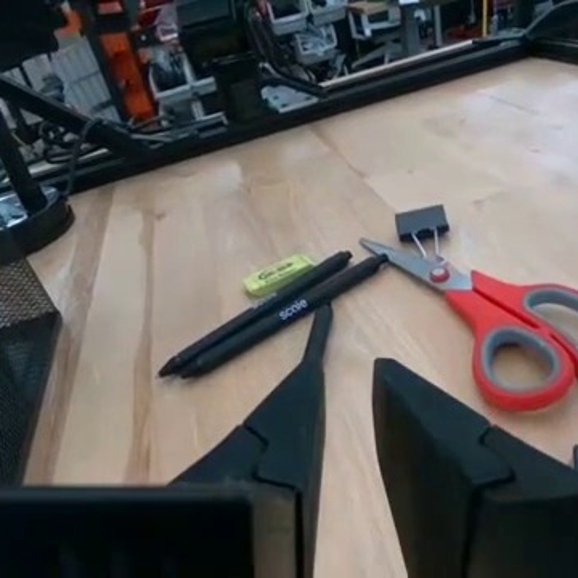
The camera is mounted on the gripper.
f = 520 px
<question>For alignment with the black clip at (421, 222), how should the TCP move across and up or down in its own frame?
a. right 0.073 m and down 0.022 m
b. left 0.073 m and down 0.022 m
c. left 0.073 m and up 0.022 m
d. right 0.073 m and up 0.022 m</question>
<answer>a</answer>
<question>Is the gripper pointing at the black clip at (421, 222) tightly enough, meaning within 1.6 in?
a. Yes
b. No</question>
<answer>b</answer>
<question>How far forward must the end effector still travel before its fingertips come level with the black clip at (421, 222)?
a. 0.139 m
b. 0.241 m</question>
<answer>b</answer>
